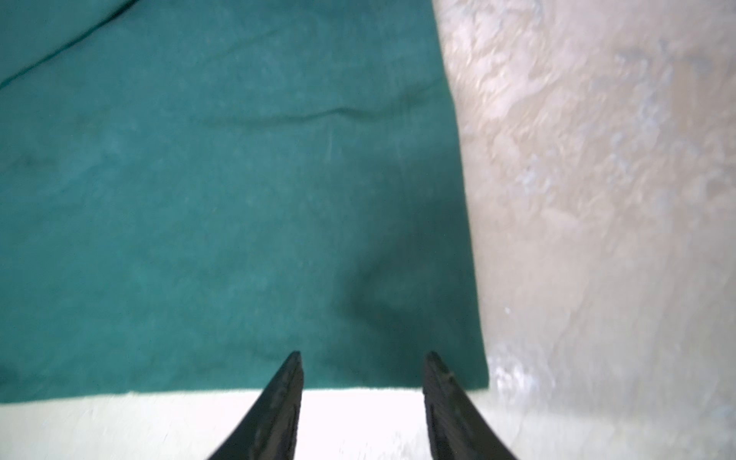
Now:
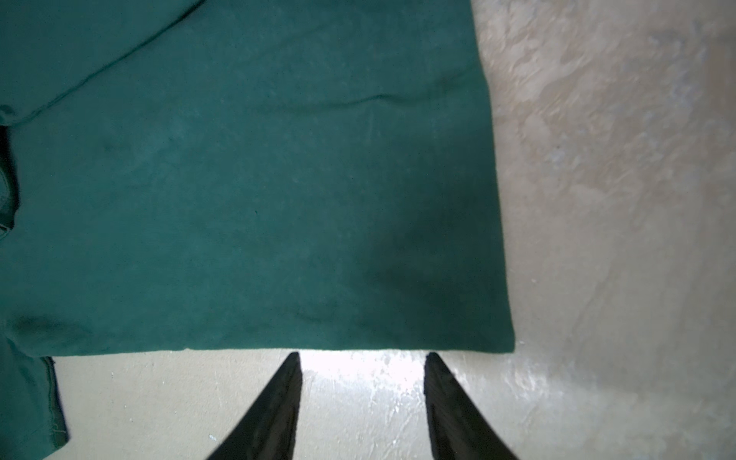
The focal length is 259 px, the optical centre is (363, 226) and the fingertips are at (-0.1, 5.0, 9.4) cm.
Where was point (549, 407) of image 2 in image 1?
[527, 444]
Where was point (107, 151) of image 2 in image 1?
[29, 167]
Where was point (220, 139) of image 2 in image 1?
[163, 155]
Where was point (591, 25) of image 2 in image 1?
[558, 39]
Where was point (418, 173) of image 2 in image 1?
[383, 195]
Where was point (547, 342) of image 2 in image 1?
[522, 375]
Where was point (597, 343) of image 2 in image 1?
[573, 375]
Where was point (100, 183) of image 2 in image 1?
[21, 204]
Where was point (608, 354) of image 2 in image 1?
[584, 387]
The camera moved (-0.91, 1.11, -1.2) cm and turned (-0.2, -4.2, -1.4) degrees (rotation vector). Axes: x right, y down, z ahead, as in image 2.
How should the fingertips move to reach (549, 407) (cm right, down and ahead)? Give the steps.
In image 1: (527, 444)
Lens distortion: small
With the camera's turn undone = (527, 444) rotated by (0.2, 4.2, 1.4) degrees = (549, 458)
Shift in y = 458 - 407 = 51 px
Pixels from centre = 458 - 226 = 232 px
Depth = (focal length * move down - pixels from centre * move ahead) / shift = (259 * 1.11 - 232 * (-1.2)) / 51 = (287.49 - (-278.4)) / 51 = 565.89 / 51 = 11.1 cm
Right of the camera: about 8.0 cm
Down from the camera: about 7.3 cm
Offset = (right, down, depth) - fingertips = (8.0, 7.3, 11.1) - (-0.1, 5.0, 9.4) = (8.1, 2.3, 1.7) cm
Between the fingers? no
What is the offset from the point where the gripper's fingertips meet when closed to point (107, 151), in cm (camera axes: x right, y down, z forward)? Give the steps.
In image 1: (29, 167)
Lens distortion: small
With the camera's turn undone = (29, 167) rotated by (0.2, 4.2, 1.4) degrees = (76, 164)
Shift in x = 76 - 107 = -31 px
Pixels from centre = 76 - 363 = -287 px
Depth = (focal length * move right - pixels from centre * move ahead) / shift = (259 * (-0.91) - (-287) * (-1.2)) / (-31) = (-235.69 - 344.4) / (-31) = -580.09 / (-31) = 18.7 cm
Right of the camera: about -18.5 cm
Down from the camera: about -5.1 cm
Offset = (right, down, depth) - fingertips = (-18.5, -5.1, 18.7) - (-0.1, 5.0, 9.4) = (-18.4, -10.1, 9.3) cm
Between the fingers? no
